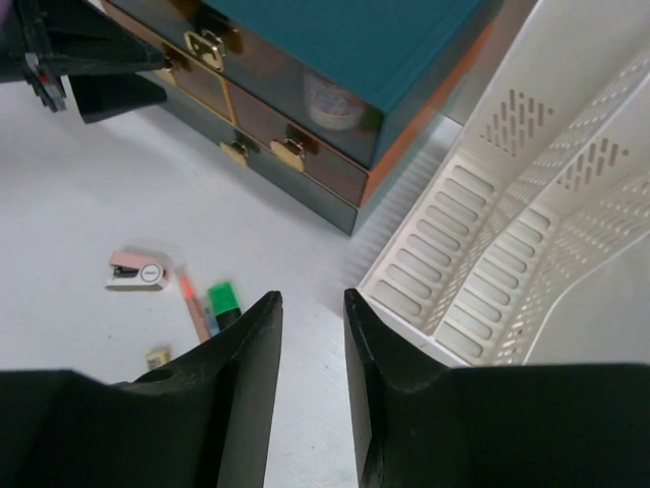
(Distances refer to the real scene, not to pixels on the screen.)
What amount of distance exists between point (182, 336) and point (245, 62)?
0.939ft

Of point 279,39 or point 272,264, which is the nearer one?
point 279,39

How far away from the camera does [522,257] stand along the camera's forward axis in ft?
1.58

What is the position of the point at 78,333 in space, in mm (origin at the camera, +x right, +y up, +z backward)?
(-270, -95, -433)

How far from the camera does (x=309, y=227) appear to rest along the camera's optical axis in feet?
1.60

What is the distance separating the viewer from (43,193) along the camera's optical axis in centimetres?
48.6

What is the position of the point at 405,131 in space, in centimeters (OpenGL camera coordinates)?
(7.0, 10.2, -35.7)

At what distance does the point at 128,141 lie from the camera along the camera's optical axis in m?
0.52

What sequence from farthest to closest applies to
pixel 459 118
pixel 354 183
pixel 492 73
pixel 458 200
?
1. pixel 459 118
2. pixel 458 200
3. pixel 492 73
4. pixel 354 183

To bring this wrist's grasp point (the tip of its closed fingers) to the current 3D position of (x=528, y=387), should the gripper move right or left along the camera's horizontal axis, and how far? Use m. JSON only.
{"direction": "right", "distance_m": 0.022}

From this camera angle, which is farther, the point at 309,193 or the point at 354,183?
the point at 309,193

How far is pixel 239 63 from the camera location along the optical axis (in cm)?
33.1

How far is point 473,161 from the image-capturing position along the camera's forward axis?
0.52m

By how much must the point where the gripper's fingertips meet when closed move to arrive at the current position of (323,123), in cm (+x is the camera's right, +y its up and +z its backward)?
(0.2, 11.9, -17.7)

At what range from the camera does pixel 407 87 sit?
273mm

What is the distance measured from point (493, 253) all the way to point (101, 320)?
18.00 inches

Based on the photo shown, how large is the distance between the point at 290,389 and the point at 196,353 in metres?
0.36

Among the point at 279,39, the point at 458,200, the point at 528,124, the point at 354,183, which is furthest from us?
the point at 458,200

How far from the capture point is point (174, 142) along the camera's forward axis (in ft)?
1.70

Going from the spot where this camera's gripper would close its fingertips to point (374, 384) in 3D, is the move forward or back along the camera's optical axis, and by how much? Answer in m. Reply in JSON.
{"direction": "back", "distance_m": 0.085}

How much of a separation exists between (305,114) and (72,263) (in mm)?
329

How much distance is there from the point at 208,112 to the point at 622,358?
467 millimetres

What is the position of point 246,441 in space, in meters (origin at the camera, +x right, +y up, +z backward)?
(-0.017, -0.042, -0.086)

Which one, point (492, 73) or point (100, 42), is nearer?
point (100, 42)

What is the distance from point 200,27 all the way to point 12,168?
346mm

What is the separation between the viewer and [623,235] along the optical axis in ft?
1.10

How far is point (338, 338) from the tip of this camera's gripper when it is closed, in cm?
30.6
